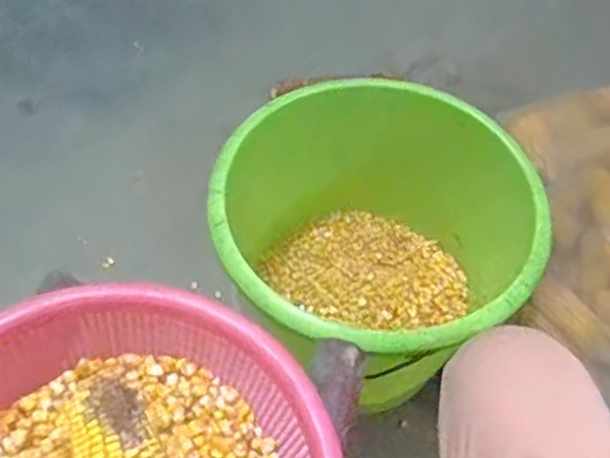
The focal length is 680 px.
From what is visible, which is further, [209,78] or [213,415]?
[209,78]

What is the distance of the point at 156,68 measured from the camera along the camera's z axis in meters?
1.34

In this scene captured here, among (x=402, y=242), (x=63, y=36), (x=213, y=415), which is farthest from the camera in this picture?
(x=63, y=36)

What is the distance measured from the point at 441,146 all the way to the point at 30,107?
2.573ft

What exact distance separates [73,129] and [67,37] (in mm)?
168

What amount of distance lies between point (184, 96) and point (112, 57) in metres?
0.16

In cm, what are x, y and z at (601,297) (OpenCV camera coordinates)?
(41.5, 9.6, 95.9)

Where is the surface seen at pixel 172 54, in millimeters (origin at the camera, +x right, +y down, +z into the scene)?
(-264, -347, 1355)

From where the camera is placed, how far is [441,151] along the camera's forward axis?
81.2 centimetres

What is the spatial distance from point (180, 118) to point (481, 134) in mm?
771

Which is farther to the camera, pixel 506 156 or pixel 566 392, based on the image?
pixel 506 156

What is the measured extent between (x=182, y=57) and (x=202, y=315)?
3.273 ft

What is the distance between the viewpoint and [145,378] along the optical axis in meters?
0.49

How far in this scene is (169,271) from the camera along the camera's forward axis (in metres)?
1.30

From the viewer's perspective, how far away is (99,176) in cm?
127.9

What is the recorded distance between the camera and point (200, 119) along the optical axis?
4.589ft

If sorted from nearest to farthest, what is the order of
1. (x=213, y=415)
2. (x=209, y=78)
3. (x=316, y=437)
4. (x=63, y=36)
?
(x=316, y=437)
(x=213, y=415)
(x=63, y=36)
(x=209, y=78)

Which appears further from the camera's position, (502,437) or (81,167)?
(81,167)

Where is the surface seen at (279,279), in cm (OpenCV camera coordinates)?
(-3.4, 6.8, 91.0)

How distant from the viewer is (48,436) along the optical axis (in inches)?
18.35

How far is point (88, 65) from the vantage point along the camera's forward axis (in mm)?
1270

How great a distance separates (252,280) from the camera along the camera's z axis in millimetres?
645

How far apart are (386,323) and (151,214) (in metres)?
0.63
